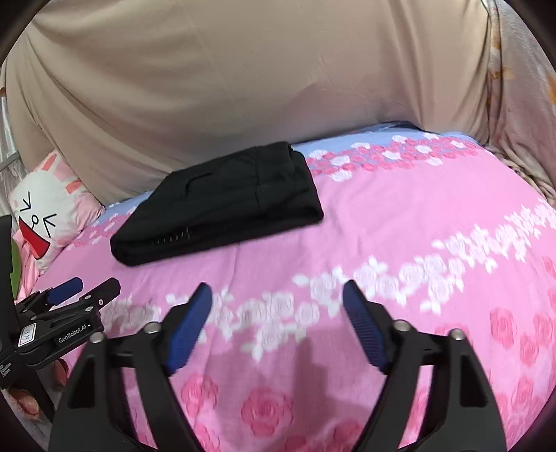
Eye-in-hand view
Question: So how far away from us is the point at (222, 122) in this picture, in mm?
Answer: 395 mm

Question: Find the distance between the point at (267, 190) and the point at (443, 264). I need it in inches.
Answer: 7.8 in

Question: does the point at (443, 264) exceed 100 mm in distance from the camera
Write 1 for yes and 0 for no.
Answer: 1

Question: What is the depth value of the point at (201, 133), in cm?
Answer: 41.4 cm

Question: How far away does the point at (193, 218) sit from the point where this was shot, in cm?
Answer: 22.7 cm

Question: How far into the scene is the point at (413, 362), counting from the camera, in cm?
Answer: 4.9 cm

